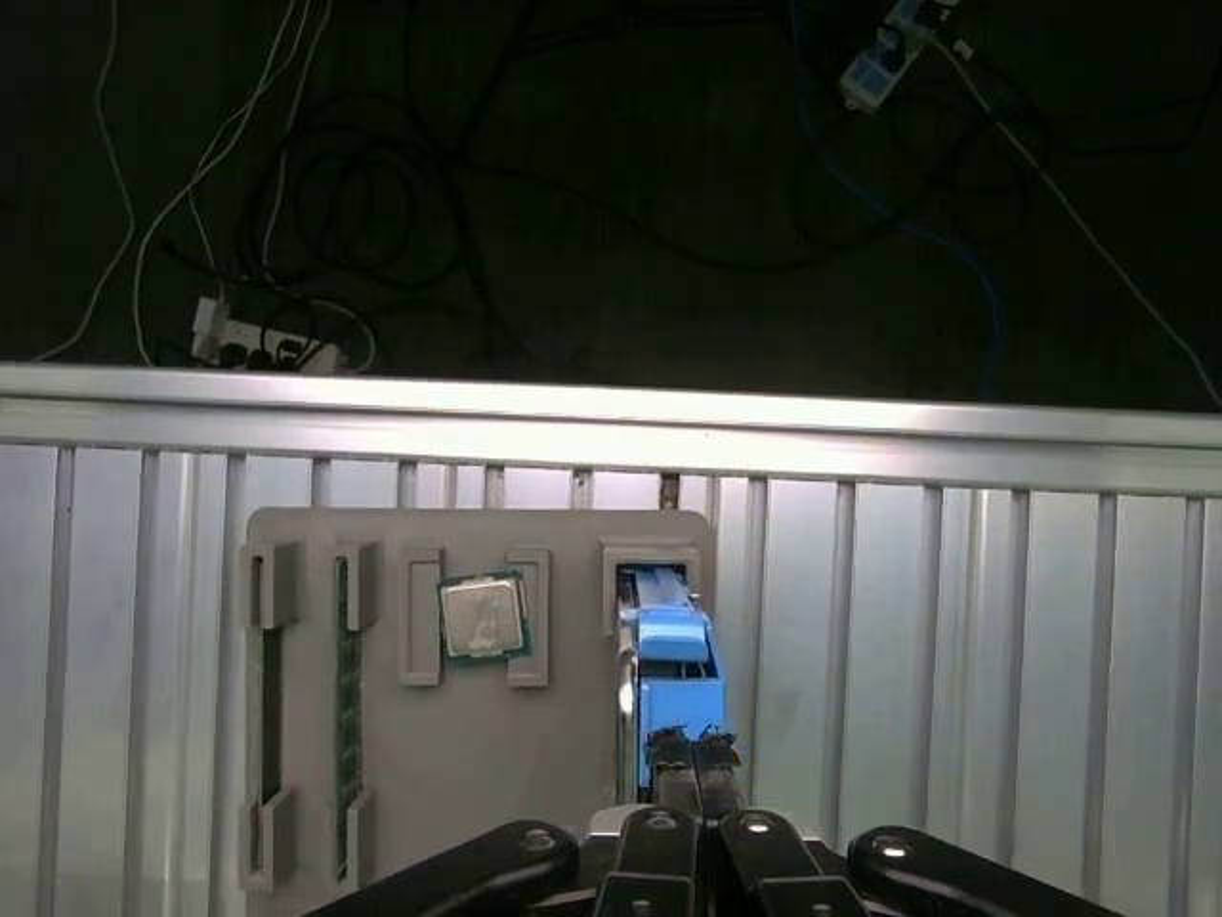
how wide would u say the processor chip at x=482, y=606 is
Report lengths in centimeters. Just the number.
3.4
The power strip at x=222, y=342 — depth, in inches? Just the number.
45.1
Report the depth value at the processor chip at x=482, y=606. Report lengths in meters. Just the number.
0.321
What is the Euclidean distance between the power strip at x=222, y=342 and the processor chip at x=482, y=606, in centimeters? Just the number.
101.5
